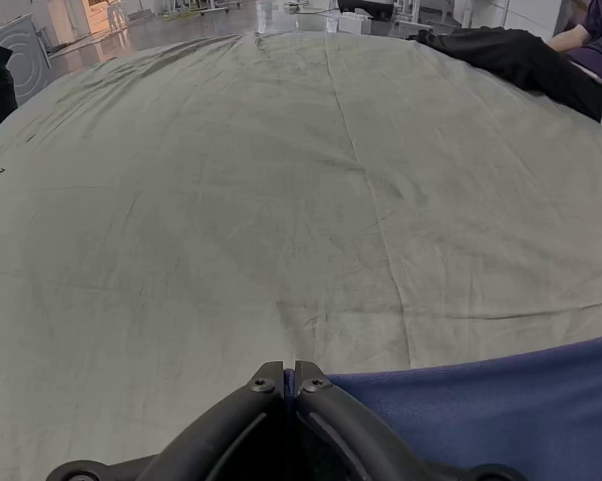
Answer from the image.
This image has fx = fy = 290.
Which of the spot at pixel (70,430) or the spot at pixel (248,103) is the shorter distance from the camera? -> The spot at pixel (70,430) is nearer the lens.
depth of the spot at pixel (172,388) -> Roughly 14.5 cm.
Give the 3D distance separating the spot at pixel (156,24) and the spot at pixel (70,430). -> It comes to 586.3 cm.
